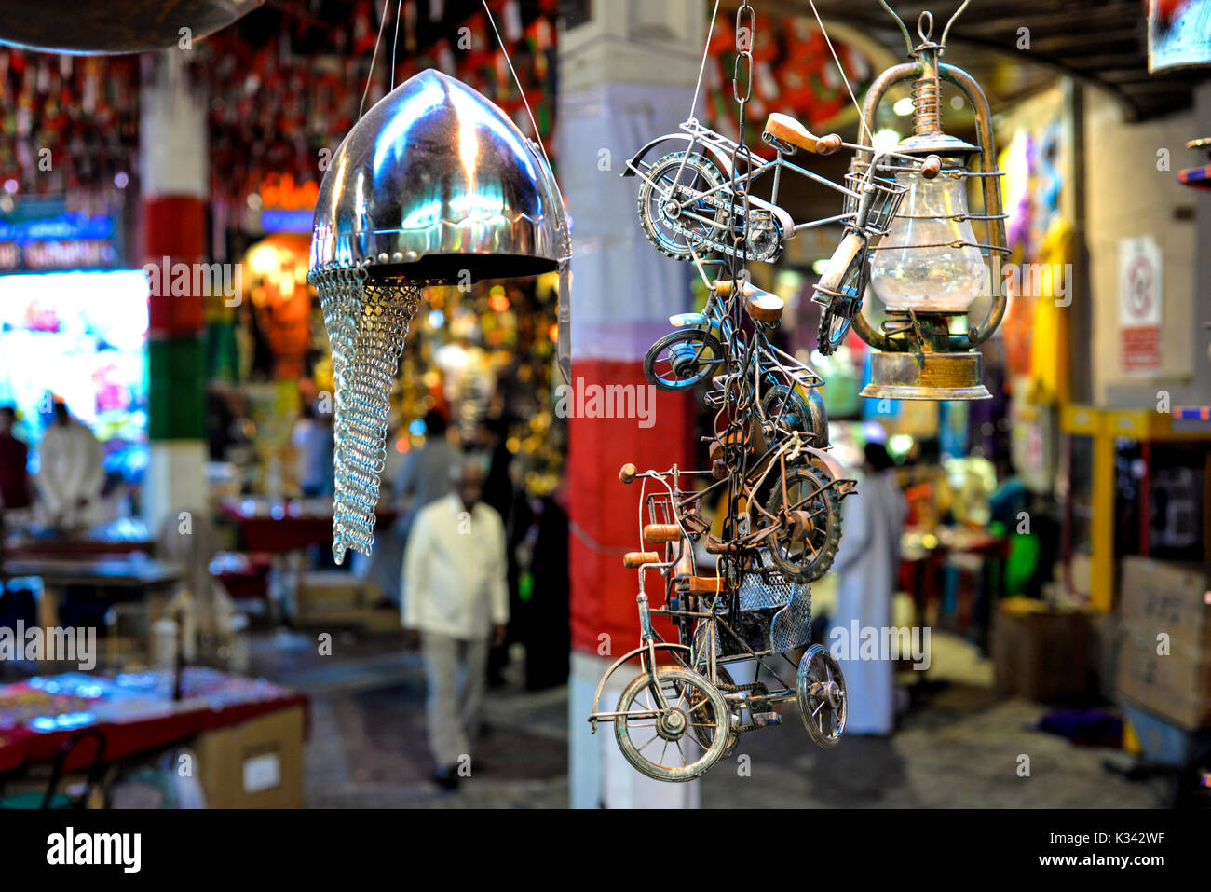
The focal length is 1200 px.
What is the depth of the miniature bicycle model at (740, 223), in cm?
181.5
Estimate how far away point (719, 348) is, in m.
1.83
